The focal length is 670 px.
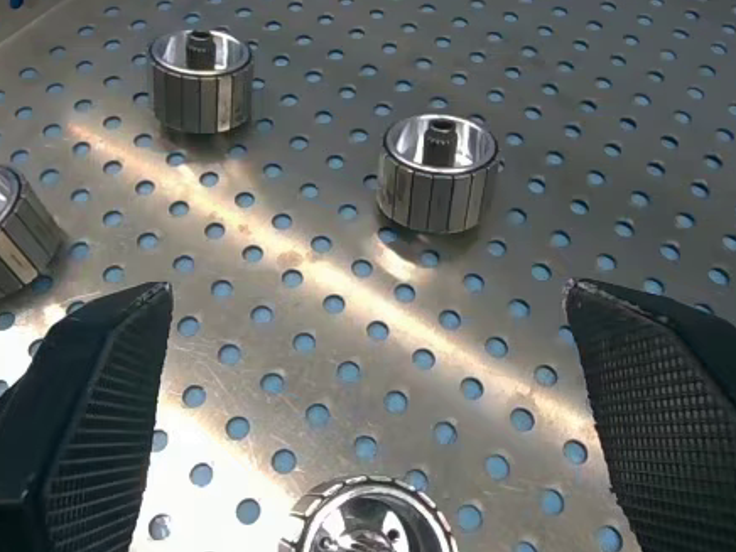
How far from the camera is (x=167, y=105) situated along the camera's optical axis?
23.3 cm

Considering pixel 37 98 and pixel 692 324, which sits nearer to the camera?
pixel 692 324

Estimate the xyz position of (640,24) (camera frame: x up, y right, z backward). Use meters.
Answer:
(0.116, 0.125, -0.313)

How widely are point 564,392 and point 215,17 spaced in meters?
0.213

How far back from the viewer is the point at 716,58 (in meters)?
0.305

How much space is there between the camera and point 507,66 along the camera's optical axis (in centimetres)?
29.0

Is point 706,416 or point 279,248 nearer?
point 706,416

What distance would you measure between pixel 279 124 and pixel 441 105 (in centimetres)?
6.8

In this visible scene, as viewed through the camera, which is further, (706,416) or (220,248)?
(220,248)

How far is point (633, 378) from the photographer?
90mm

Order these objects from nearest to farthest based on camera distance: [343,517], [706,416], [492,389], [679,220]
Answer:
1. [706,416]
2. [343,517]
3. [492,389]
4. [679,220]

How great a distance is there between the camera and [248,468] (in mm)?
192

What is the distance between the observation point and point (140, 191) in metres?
0.238

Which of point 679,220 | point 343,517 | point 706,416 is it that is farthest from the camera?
point 679,220

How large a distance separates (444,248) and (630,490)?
15.3 centimetres

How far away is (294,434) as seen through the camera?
198 millimetres

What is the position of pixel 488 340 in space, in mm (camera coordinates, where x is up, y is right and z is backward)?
(-20, 38, -223)

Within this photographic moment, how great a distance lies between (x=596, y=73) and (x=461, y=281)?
0.127m

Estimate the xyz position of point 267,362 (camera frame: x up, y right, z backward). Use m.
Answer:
(-0.027, -0.032, -0.209)

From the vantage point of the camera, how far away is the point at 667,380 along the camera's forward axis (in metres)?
0.083

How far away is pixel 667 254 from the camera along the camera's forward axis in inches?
9.86

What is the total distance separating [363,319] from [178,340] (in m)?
0.060

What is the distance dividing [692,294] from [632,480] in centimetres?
17.0
